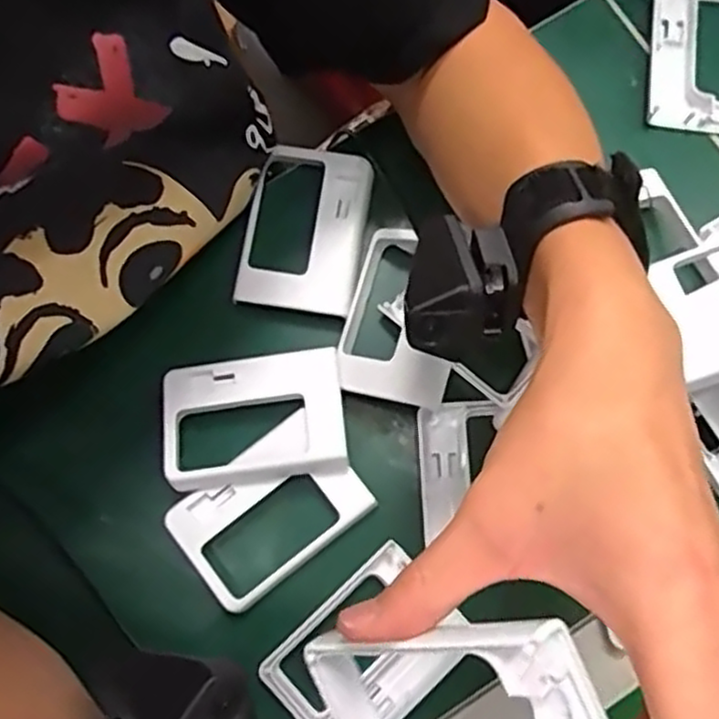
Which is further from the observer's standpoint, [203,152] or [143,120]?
[203,152]

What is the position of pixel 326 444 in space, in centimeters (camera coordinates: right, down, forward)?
(-1.7, 4.3, 36.4)

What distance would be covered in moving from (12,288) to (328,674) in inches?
7.56

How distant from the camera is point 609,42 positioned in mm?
444

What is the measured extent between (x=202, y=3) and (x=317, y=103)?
0.312 metres

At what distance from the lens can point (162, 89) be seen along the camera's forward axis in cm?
25.6

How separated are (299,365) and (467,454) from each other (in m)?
0.101

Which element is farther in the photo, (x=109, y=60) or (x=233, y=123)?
(x=233, y=123)

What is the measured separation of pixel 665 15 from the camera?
433mm

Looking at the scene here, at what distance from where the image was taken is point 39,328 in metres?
0.304

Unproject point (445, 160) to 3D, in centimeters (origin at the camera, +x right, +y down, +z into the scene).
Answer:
(4.0, -9.1, 33.1)

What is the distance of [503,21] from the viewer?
33.6 cm

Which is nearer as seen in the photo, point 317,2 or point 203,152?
point 317,2

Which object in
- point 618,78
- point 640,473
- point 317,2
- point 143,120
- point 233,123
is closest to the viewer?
point 640,473

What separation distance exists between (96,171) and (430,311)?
5.96 inches

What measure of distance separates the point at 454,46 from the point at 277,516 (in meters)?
0.249

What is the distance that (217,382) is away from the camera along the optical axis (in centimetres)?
38.8

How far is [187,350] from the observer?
43.1cm

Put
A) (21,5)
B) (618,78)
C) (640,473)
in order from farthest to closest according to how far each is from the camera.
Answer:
(618,78) → (21,5) → (640,473)

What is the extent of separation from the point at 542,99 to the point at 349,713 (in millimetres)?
256

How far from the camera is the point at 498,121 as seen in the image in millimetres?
316

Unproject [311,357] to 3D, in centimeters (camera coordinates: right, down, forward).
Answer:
(-2.5, -0.1, 38.5)

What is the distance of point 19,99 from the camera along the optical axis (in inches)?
8.94
